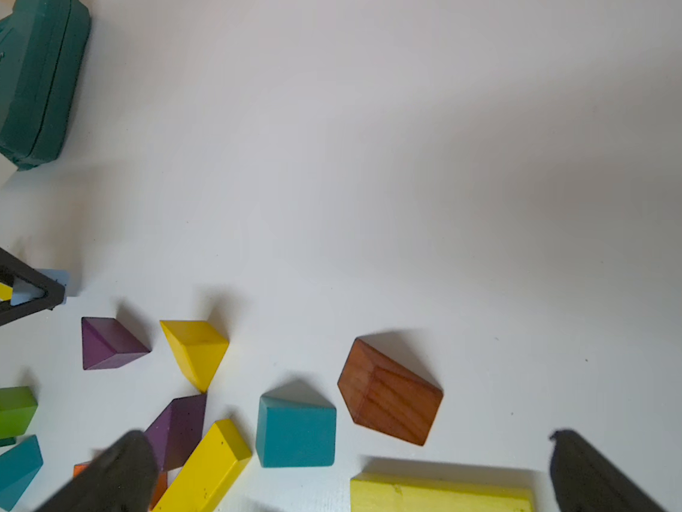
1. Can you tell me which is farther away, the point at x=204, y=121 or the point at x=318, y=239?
The point at x=204, y=121 sits farther back.
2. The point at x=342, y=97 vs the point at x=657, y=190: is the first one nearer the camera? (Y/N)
N
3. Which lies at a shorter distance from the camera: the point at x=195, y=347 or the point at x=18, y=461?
It's the point at x=195, y=347.
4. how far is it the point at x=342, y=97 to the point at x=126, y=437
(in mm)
~242 mm
